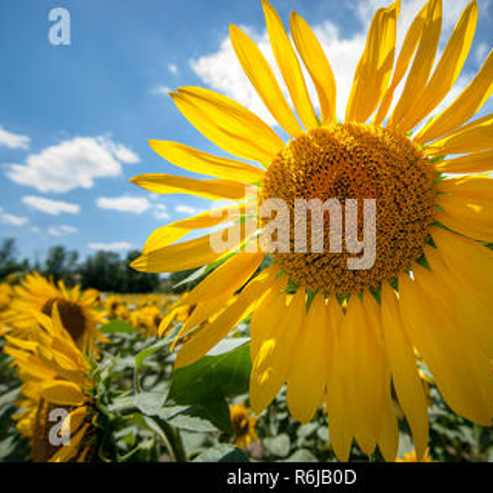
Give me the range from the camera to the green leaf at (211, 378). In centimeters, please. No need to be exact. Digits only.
26
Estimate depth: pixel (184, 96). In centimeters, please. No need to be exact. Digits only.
25
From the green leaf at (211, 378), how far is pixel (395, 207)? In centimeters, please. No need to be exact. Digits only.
17
